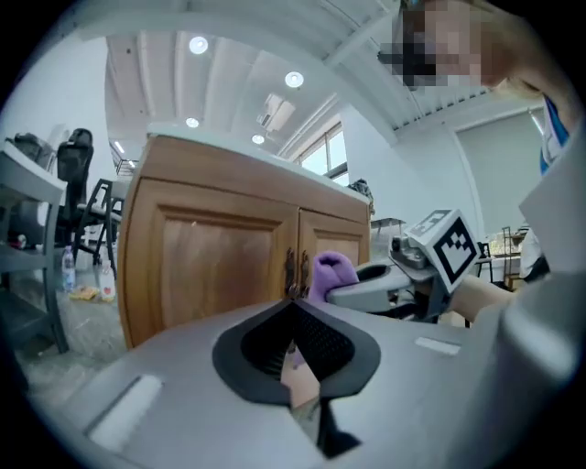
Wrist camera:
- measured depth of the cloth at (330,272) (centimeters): 16.4
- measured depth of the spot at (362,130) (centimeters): 280.8
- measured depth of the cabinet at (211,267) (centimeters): 19.0
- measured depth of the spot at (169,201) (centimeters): 15.9
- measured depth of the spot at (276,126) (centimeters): 458.7
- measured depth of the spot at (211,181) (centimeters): 19.3
